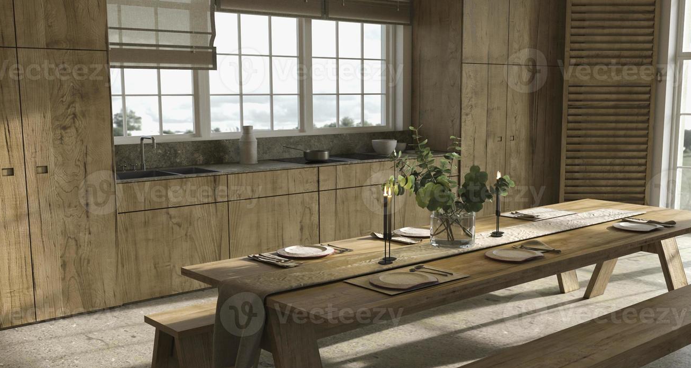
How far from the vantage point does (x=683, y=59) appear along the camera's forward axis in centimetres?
662

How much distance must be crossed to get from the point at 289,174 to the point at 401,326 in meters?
1.51

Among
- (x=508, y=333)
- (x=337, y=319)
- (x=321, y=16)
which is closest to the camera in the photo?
(x=337, y=319)

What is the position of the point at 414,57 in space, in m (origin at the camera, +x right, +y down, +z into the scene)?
(0.63, -1.15, 6.55)

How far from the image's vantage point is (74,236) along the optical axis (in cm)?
438

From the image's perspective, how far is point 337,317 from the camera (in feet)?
7.68

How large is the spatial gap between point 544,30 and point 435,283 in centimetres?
468

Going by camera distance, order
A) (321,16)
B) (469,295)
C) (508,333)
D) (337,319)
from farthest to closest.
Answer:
(321,16)
(508,333)
(469,295)
(337,319)

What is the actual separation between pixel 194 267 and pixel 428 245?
1.08 m

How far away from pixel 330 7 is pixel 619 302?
3166mm

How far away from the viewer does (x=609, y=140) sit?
6708mm

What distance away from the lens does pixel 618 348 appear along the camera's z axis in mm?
2764

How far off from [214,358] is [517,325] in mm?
2062

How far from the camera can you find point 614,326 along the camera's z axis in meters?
3.05

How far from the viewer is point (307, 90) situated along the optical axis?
598 centimetres

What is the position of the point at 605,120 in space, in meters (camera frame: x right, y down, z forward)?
(2.45, -0.60, 6.69)

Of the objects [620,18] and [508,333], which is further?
[620,18]

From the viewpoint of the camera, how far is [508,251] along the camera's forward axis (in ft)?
10.4

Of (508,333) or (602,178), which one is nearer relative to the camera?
(508,333)

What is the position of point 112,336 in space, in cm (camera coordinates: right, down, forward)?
(-131, 86, 408)

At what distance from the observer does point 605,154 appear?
6.73 meters

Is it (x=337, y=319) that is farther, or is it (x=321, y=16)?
(x=321, y=16)

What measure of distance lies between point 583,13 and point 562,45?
37cm
